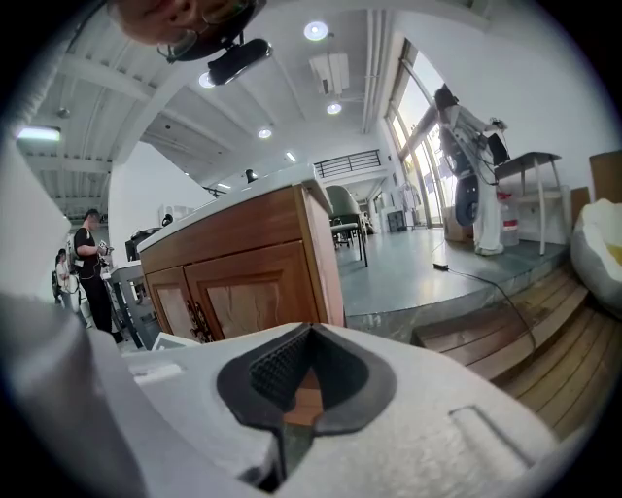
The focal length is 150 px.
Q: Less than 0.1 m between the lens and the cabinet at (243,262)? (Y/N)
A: N
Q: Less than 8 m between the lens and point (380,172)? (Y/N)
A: Y
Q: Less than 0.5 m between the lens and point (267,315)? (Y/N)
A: Y
